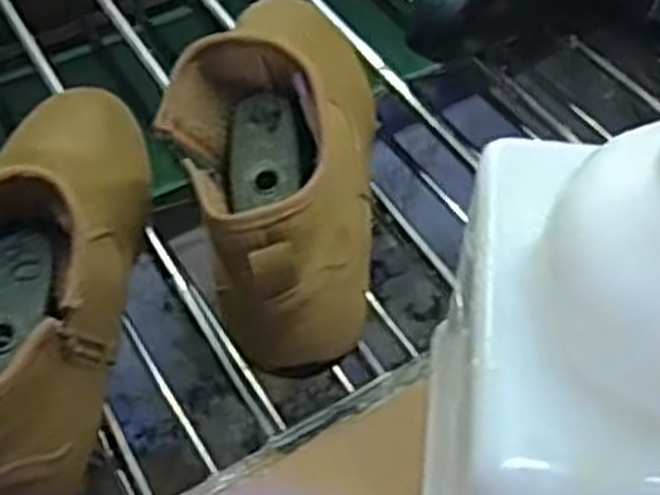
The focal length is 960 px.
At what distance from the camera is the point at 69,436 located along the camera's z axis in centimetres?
45.8

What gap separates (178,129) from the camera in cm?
47.1

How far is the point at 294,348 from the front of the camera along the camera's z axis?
500mm

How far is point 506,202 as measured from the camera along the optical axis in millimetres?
358

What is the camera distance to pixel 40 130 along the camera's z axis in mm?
561

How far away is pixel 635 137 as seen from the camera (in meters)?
0.301

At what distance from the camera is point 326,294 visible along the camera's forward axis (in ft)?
1.632

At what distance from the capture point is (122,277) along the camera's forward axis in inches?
20.92

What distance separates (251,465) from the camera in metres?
0.475

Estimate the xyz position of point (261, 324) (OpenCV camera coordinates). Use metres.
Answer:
(-0.034, 0.038, 0.483)

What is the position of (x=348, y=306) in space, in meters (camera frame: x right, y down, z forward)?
(0.010, 0.031, 0.520)

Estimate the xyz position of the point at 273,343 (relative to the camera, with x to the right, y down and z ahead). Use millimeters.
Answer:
(-29, 48, 492)
